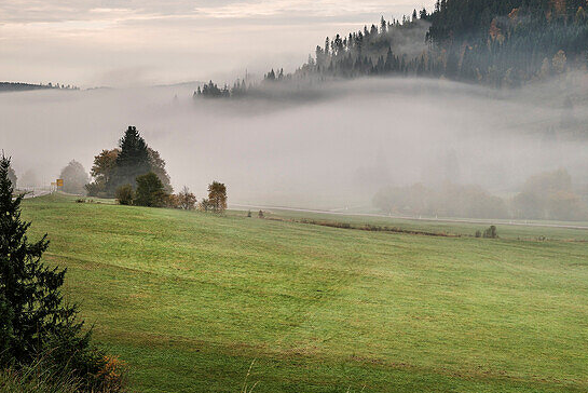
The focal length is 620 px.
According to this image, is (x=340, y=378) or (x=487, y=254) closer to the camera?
(x=340, y=378)

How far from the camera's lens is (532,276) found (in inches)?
2538

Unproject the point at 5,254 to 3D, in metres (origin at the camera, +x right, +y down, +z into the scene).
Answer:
(-11.21, 2.15, 25.19)

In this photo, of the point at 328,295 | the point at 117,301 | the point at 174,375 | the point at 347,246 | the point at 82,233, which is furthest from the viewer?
the point at 347,246

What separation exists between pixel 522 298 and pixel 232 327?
27456 mm

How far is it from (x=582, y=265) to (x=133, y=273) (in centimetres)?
5261

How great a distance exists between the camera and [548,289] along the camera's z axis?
193 ft

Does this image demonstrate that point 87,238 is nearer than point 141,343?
No

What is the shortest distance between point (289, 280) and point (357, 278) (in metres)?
7.16

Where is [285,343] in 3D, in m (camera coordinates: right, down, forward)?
(-0.42, 8.60, 38.05)

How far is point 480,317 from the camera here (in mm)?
46961

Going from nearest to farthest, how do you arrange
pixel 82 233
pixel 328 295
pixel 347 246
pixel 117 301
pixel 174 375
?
pixel 174 375 < pixel 117 301 < pixel 328 295 < pixel 82 233 < pixel 347 246

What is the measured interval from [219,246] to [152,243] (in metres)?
6.64

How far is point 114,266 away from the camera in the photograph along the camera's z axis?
51531 millimetres

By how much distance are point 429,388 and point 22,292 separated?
65.3ft

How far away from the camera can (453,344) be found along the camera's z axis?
132ft

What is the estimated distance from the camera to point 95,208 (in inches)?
2804

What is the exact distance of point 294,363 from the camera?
3472cm

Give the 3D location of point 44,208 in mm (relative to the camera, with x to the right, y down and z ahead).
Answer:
(-27430, 1123, 70414)

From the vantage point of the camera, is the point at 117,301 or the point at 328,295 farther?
the point at 328,295

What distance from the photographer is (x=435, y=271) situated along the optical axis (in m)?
63.7

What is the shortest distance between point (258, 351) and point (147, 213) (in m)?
40.2

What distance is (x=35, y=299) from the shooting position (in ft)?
83.3
